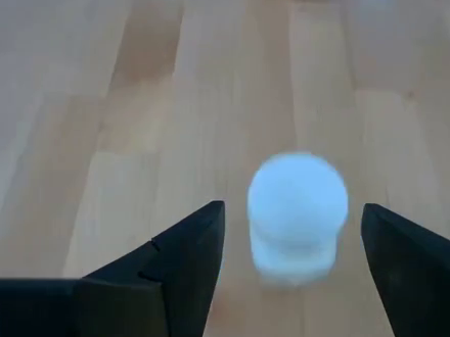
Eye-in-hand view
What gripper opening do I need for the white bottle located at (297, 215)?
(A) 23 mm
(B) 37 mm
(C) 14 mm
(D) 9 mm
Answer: (B)
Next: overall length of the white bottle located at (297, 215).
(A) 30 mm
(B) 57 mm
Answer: (B)
